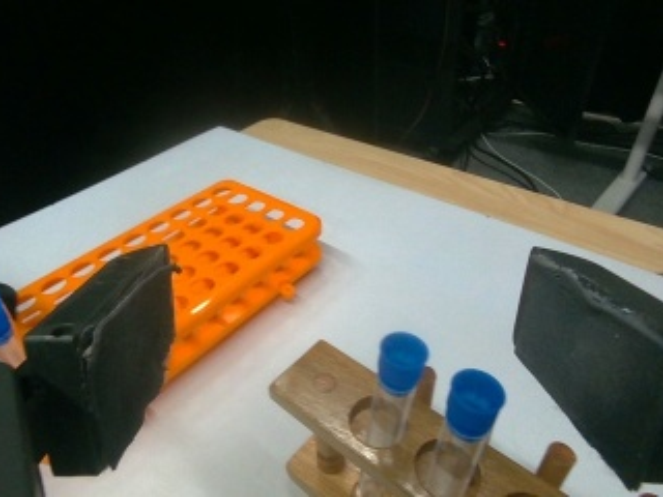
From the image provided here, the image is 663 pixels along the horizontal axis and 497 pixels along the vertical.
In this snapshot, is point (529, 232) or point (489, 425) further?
point (529, 232)

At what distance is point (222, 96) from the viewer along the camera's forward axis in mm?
1486

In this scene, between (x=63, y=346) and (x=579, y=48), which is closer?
(x=63, y=346)

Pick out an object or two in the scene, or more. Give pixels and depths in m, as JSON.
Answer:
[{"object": "wooden rack", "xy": [328, 398], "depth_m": 0.187}]

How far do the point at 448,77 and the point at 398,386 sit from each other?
1551 mm

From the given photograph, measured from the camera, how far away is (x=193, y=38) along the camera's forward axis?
4.305 ft

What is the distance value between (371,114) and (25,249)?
1.366 meters

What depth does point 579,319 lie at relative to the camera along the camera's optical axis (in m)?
0.078

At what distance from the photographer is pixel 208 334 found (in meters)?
0.301

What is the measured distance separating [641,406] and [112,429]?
0.257 ft

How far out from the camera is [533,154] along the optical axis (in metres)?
1.821

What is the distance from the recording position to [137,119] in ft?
3.969

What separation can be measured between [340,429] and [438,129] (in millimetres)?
1617

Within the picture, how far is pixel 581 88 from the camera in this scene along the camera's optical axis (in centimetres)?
148.3

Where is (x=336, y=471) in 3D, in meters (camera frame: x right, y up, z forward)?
(0.002, -0.114, 0.230)

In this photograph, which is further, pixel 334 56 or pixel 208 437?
pixel 334 56

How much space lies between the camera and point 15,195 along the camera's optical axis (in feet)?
3.124

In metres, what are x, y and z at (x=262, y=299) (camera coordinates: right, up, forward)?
(-0.051, -0.037, 0.329)
